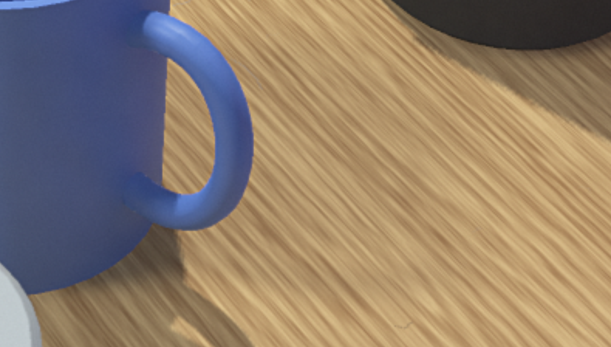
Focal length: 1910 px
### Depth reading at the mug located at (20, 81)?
Roughly 18.8 inches.

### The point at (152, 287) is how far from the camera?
Roughly 21.1 inches.

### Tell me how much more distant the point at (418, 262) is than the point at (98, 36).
Roughly 2.9 inches.

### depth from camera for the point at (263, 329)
Roughly 20.7 inches.

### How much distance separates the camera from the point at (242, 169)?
Roughly 19.4 inches.

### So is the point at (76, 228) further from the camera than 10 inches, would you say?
Yes.

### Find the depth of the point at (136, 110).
Roughly 20.0 inches.

